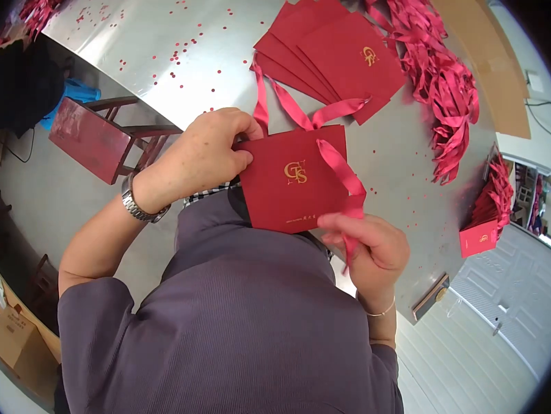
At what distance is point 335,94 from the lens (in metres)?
0.24

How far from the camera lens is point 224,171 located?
189 millimetres

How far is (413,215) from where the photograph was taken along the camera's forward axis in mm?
357

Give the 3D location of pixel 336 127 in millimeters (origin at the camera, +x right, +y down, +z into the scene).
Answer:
(75, -97, 239)

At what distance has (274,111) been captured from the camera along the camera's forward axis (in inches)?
10.05

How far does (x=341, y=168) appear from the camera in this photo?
23.6 centimetres

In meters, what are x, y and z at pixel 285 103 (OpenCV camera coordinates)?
(0.015, -0.130, 0.243)

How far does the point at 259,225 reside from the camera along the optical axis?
28.9 centimetres

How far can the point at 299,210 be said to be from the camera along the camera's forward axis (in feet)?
0.94

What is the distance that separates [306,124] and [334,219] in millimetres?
142

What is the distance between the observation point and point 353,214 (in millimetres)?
175

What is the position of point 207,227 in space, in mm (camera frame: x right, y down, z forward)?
(-106, 31, 316)

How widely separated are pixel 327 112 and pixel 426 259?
1.399 ft

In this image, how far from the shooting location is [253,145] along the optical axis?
0.25 meters
